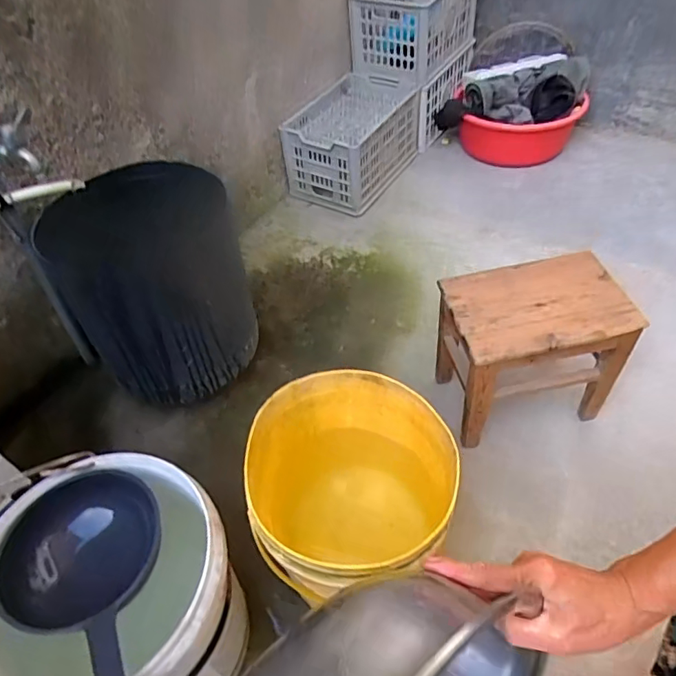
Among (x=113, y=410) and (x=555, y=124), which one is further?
(x=555, y=124)

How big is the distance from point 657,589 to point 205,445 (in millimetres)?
943

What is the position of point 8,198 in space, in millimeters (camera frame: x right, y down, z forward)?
(-589, -249, 916)

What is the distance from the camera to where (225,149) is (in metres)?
1.421

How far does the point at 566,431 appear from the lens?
3.836 feet

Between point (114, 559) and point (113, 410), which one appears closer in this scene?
point (114, 559)

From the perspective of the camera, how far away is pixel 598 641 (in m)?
0.352

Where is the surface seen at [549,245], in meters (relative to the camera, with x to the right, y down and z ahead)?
(0.671, -0.293, 1.624)

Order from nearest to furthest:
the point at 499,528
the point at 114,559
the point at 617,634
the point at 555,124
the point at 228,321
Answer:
the point at 617,634 < the point at 114,559 < the point at 499,528 < the point at 228,321 < the point at 555,124

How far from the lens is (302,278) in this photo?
151.7 centimetres

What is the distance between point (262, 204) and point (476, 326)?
0.986 metres

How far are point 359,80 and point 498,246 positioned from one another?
746 mm

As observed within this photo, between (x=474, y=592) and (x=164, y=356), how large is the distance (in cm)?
82.0

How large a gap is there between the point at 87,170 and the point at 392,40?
1.111 meters

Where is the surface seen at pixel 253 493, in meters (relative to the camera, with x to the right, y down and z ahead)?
(-0.122, 0.225, 0.739)

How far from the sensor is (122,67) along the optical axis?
43.03 inches

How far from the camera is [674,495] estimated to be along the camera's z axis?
110.0 cm

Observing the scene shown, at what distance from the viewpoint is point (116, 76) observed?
109.4cm

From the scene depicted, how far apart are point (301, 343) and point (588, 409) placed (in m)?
0.696

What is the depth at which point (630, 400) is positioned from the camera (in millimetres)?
1194

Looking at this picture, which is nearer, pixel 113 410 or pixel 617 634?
pixel 617 634

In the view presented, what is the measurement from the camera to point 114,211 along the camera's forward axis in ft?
3.182

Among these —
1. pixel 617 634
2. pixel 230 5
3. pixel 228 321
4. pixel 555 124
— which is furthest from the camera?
pixel 555 124
